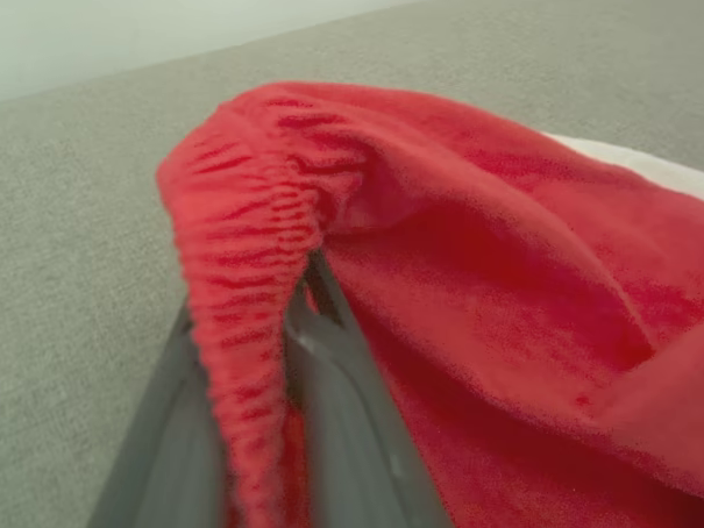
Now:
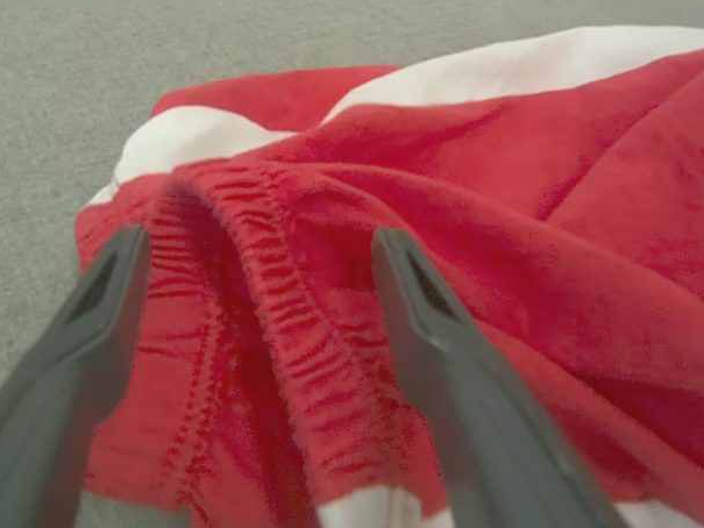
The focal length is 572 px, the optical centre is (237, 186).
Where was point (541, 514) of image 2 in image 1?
on the gripper
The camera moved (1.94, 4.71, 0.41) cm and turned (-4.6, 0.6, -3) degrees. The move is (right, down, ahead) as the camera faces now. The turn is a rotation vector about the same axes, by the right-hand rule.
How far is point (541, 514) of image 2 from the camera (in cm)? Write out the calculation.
Same point in image 1: it moves with the camera, so can't triangulate
Depth by eye ≈ 5.9 cm
